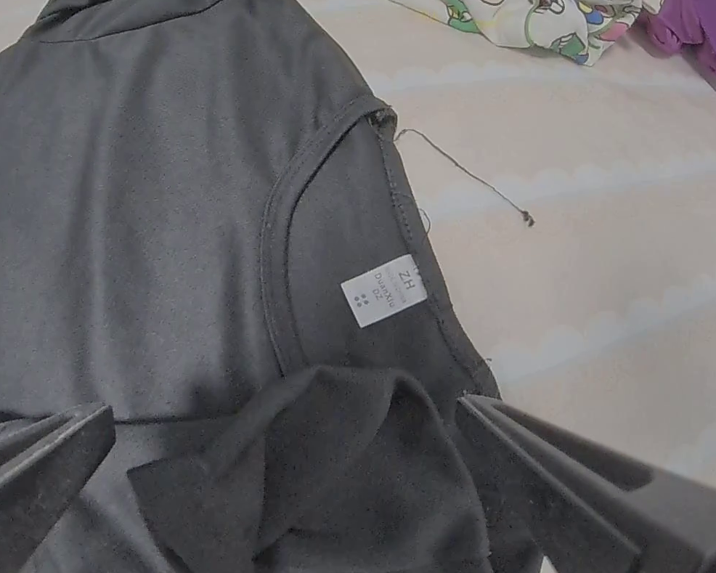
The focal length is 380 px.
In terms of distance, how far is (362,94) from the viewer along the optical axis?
0.551 ft

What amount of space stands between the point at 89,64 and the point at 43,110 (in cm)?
4.0

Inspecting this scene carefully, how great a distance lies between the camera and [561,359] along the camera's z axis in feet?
0.53

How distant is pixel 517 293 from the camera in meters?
0.17

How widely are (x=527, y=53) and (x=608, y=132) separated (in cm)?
7.4

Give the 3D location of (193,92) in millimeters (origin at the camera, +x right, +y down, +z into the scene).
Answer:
(-82, -98, 163)

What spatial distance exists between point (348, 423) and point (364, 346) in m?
0.03

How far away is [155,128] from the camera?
0.15 m

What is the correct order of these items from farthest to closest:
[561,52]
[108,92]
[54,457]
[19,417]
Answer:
[561,52], [108,92], [19,417], [54,457]

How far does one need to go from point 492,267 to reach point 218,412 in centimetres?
12.8

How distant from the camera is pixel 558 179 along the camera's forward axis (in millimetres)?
191

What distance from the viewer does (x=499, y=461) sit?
3.30 inches

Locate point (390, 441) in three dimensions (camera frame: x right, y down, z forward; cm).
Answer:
(1.3, 5.7, 13.9)

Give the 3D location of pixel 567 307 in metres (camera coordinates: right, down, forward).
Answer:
(0.097, 0.012, 0.171)

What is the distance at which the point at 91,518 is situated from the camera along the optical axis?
107 mm

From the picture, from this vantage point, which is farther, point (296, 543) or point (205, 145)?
point (205, 145)

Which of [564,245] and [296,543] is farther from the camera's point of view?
[564,245]

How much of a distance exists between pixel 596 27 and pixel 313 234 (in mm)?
238

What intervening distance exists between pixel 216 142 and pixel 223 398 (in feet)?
0.37

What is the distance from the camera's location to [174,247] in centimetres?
14.2

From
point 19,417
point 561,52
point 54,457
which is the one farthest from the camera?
point 561,52

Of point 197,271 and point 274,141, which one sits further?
point 274,141

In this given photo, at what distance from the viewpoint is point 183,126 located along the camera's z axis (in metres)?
0.16
